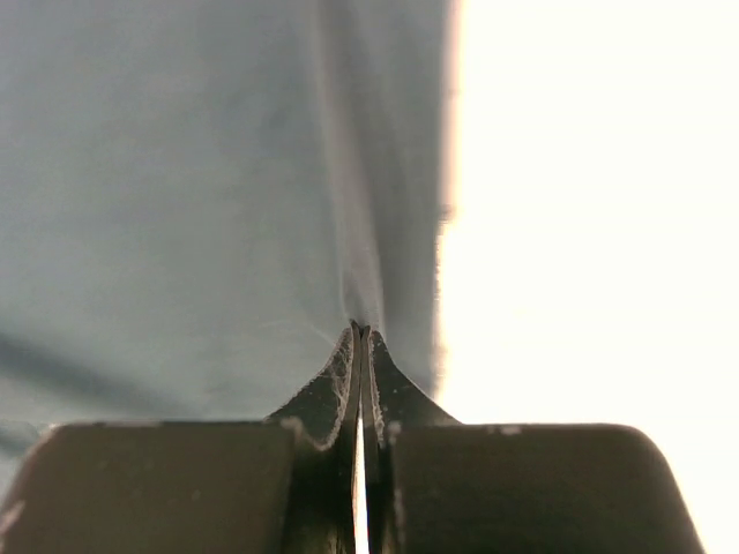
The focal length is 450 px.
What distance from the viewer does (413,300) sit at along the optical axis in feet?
0.722

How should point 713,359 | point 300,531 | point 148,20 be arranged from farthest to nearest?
point 713,359
point 148,20
point 300,531

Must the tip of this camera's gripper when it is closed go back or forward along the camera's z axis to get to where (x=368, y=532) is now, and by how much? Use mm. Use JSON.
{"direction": "back", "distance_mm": 83}

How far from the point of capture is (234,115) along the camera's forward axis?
0.206 m

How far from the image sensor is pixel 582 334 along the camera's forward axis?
222 millimetres

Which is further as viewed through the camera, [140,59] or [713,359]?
[713,359]

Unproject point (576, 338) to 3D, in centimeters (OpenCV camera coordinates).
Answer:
(10.3, 3.0, 22.2)

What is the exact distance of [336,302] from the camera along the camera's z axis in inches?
8.71

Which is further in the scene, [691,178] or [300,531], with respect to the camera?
[691,178]

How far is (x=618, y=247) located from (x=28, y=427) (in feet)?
1.033

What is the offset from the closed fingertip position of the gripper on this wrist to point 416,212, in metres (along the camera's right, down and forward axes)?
(0.025, -0.051, 0.063)

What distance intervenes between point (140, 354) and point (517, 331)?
191mm

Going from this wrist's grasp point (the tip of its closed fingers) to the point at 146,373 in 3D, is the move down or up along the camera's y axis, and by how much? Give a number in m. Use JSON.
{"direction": "down", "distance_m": 0.029}

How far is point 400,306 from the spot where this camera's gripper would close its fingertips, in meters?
0.074

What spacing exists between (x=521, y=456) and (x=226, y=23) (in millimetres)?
221

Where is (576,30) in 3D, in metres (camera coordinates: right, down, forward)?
(0.092, -0.109, 0.197)

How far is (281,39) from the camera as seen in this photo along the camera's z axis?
0.198 meters

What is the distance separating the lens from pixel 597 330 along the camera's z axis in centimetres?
22.1

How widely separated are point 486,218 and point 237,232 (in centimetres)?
11.9

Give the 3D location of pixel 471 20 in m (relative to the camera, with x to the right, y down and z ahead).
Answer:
(0.046, -0.114, 0.197)

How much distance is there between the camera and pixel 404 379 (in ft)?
0.329

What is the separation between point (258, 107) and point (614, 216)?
173 millimetres

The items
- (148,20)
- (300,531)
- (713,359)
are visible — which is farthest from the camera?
(713,359)

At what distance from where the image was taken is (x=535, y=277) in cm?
21.7

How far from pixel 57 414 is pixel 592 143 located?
0.301 m

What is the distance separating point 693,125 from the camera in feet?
0.666

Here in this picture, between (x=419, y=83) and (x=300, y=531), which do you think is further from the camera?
(x=419, y=83)
